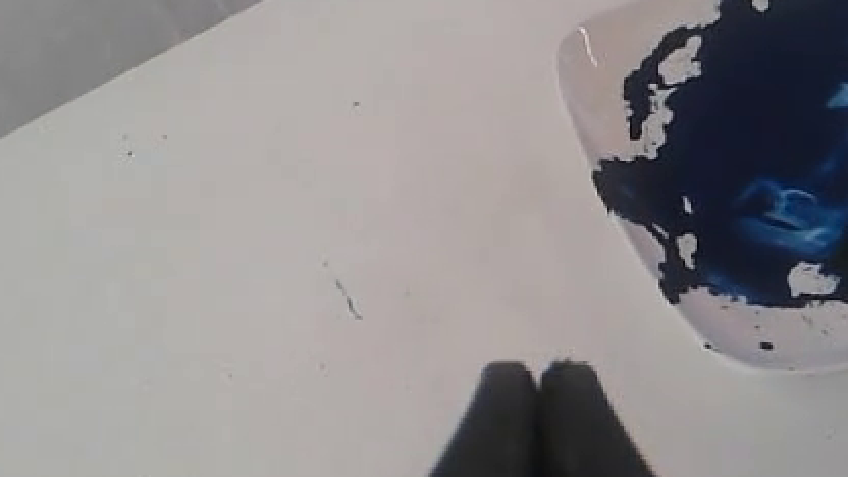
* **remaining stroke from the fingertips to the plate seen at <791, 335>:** 23.9 cm
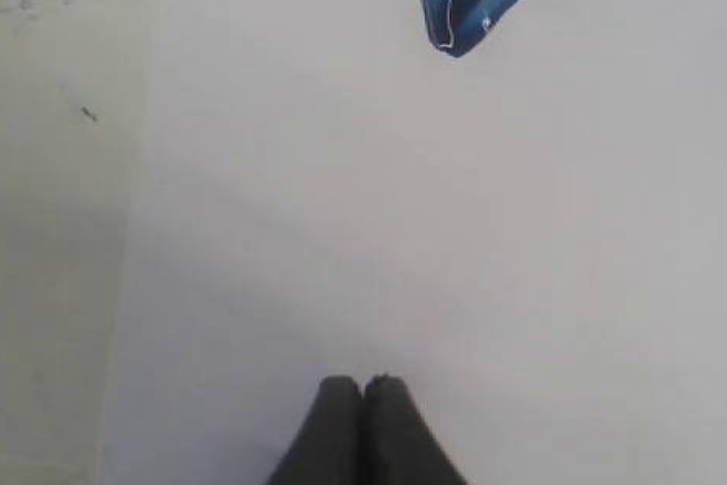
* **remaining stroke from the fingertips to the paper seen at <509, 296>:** 3.9 cm
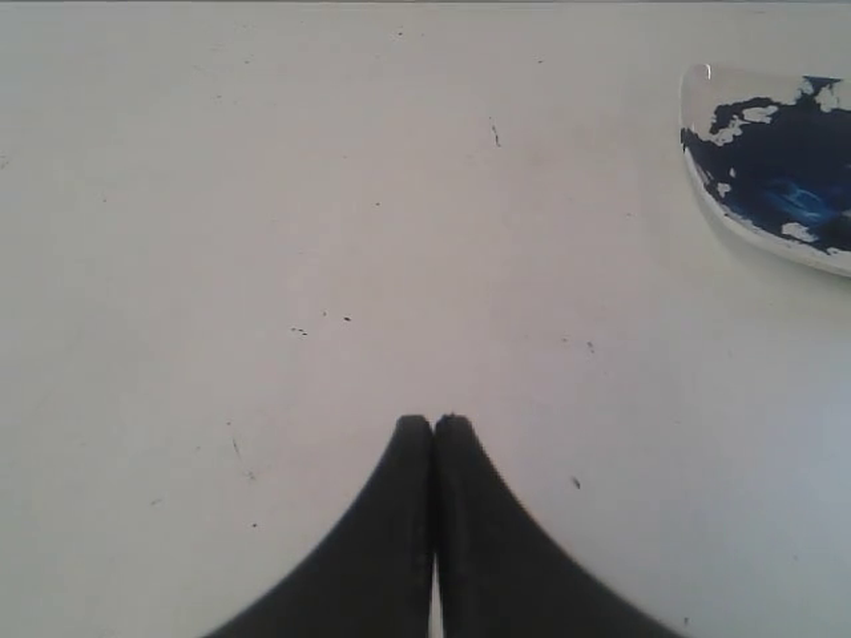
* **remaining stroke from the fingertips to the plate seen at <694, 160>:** 33.3 cm
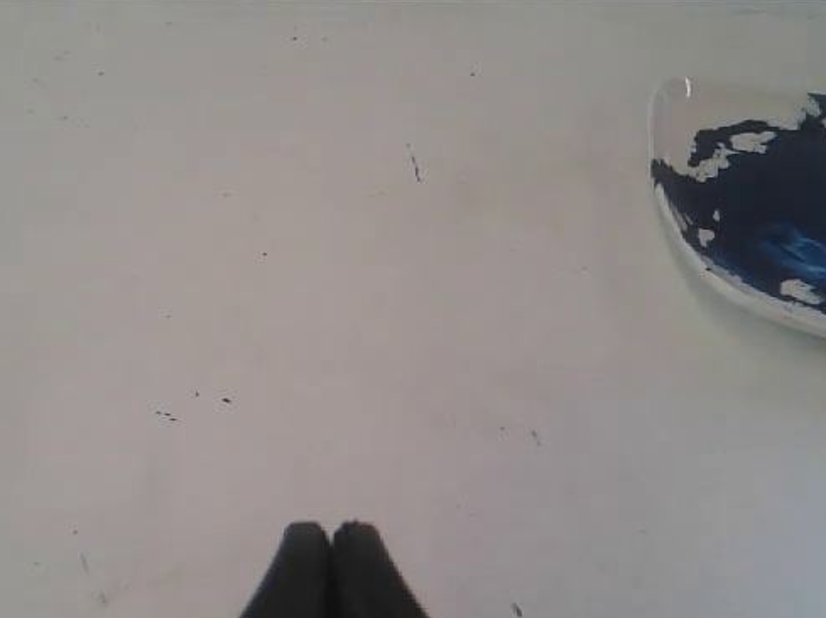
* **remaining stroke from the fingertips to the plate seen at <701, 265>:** 28.1 cm
